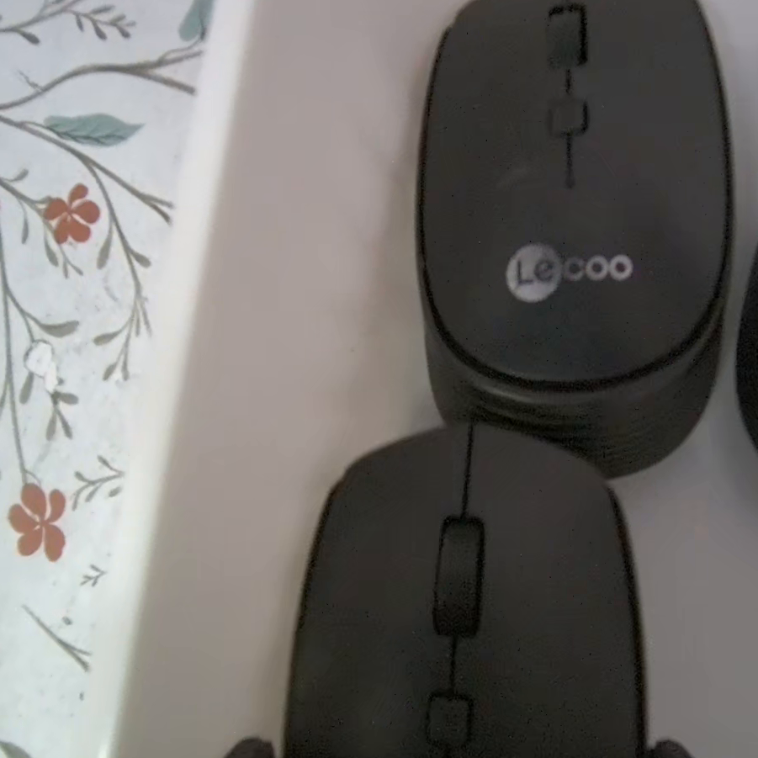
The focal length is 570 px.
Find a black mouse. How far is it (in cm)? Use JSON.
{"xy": [575, 135], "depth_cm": 10.2}
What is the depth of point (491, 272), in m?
0.10
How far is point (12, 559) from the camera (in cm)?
14.9
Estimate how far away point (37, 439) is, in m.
0.15
